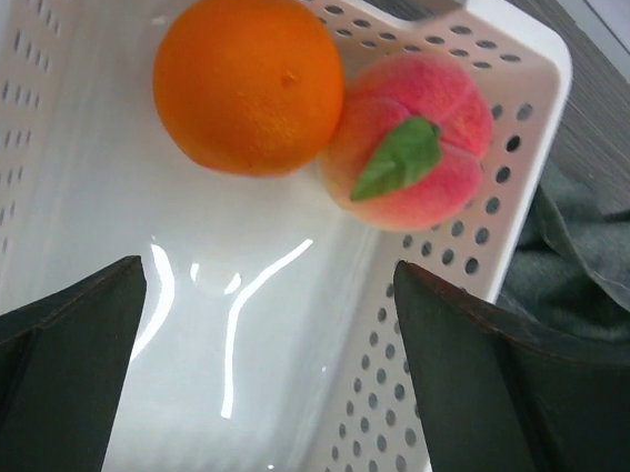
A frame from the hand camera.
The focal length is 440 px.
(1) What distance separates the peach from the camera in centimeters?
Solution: 18.3
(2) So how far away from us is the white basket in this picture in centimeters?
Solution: 20.1
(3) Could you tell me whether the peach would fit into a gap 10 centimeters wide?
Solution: Yes.
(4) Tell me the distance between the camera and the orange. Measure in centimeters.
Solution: 16.1
